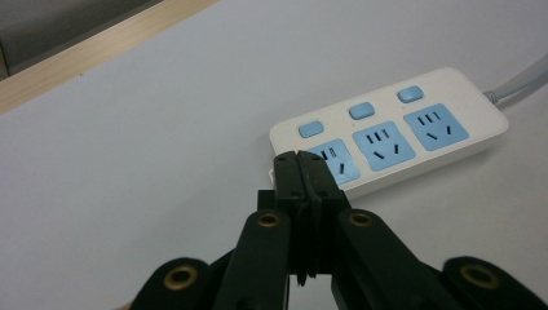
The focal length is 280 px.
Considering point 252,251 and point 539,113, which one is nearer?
point 252,251

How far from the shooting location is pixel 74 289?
8.05 inches

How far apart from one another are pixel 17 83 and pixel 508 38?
1.897 ft

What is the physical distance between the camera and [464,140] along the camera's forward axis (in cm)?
19.9

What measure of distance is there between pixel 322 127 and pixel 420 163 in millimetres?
74

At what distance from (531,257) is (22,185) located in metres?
0.411

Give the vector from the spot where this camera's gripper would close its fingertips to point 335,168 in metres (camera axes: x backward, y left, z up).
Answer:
(-0.084, -0.034, -0.002)

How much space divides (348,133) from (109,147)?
219 millimetres

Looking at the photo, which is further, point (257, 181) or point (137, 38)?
point (137, 38)

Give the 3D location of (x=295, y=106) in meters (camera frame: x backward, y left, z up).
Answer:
(-0.267, -0.020, 0.046)

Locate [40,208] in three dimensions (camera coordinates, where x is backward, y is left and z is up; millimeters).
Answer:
(-241, 202, -46)

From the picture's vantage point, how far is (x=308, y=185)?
0.091 metres

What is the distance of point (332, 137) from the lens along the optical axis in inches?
8.30

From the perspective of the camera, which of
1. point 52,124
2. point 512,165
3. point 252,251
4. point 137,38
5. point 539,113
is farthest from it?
point 137,38

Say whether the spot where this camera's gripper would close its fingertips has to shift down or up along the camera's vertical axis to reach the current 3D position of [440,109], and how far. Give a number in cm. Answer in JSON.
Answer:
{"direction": "up", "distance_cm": 4.3}

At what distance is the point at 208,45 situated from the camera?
32.2 cm

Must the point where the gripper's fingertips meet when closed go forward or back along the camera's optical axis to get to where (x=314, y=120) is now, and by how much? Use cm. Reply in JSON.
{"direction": "forward", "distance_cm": 10.7}

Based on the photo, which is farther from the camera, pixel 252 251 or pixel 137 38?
pixel 137 38

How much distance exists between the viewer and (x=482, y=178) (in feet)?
0.710

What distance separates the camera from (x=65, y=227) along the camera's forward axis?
0.229m

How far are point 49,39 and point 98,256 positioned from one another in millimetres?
1814

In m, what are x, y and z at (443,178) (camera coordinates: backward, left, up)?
(-0.219, -0.133, -0.019)

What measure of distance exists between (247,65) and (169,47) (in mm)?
103

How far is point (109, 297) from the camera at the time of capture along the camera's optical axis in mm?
199

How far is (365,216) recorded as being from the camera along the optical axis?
7.5 centimetres

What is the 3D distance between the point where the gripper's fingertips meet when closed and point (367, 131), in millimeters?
116

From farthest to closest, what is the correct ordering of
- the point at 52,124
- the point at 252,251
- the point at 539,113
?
the point at 52,124, the point at 539,113, the point at 252,251
